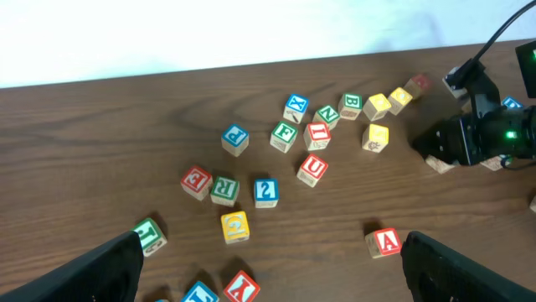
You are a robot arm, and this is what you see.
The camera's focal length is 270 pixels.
(1) To set a cup down right next to the yellow block at column 378, row 100, which side of the image should it go on, right or left?
Solution: right
(2) If the yellow block at column 378, row 100 tows the red-edged block at column 196, row 183 behind it, which way is the pair heading in the image, right or left?
Solution: right
(3) If this image loads line by line from the top down, which of the yellow block at column 378, row 100 or the blue-edged block at column 198, row 290 appears on screen first?
Solution: the yellow block
(4) Pushing a blind up over this picture from the bottom, which disappears first: the red-edged block at column 196, row 183 or the blue-edged block at column 198, row 290?
Solution: the blue-edged block
